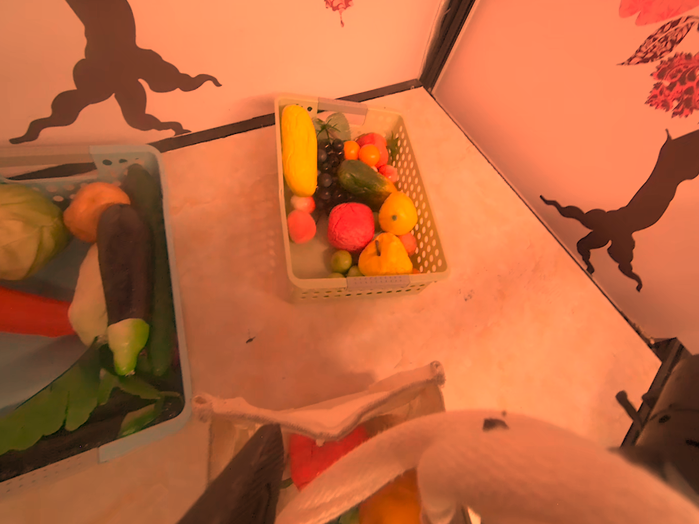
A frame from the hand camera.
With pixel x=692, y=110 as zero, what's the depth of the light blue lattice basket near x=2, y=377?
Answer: -3.8 inches
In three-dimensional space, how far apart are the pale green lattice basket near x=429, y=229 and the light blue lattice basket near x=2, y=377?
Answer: 18.8 inches
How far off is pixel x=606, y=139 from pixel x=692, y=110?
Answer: 4.6 inches
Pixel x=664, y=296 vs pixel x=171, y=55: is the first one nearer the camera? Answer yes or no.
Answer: no
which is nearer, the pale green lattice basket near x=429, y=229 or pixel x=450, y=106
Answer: the pale green lattice basket near x=429, y=229
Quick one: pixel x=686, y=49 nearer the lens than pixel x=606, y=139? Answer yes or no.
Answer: yes
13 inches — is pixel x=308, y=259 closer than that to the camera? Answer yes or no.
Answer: no
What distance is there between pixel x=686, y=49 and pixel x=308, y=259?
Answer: 23.9 inches
